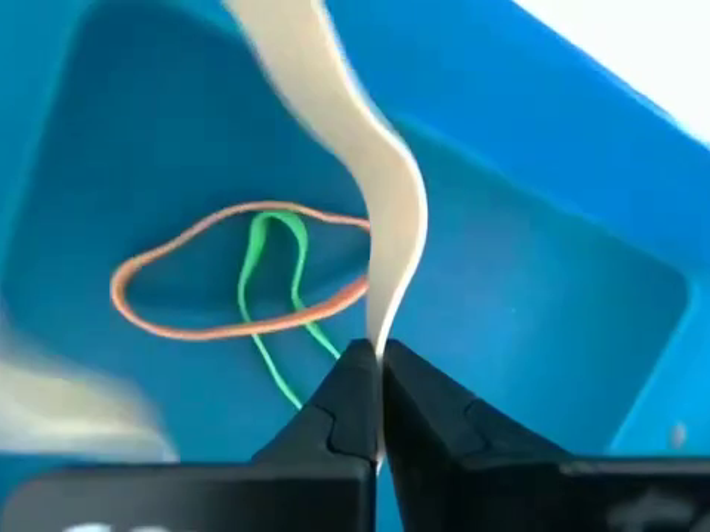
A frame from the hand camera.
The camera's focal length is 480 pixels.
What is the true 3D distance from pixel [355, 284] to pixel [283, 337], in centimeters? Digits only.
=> 2.7
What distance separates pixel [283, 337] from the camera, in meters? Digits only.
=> 0.145
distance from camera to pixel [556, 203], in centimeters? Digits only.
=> 16.4
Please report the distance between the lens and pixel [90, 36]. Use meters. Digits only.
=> 0.107
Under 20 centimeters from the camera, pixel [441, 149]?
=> yes
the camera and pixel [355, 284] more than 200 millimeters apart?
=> no
